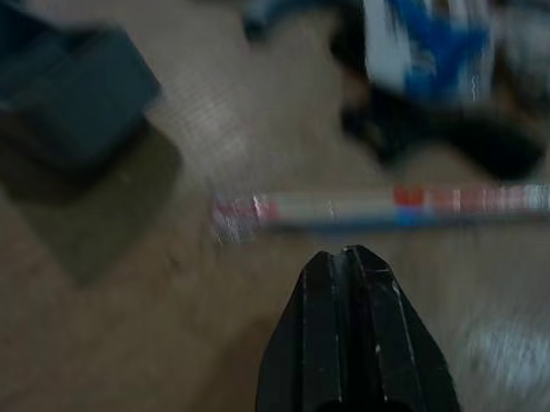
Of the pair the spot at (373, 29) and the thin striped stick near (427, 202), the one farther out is the spot at (373, 29).
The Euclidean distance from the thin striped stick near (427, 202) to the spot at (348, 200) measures 29 millimeters.
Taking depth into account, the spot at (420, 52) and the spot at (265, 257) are 107 millimeters apart.
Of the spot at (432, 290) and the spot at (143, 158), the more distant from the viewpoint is the spot at (143, 158).
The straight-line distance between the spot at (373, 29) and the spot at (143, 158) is 111 millimeters.
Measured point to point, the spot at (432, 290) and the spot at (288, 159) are 73 millimeters apart.
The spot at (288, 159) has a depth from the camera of 178 millimeters.
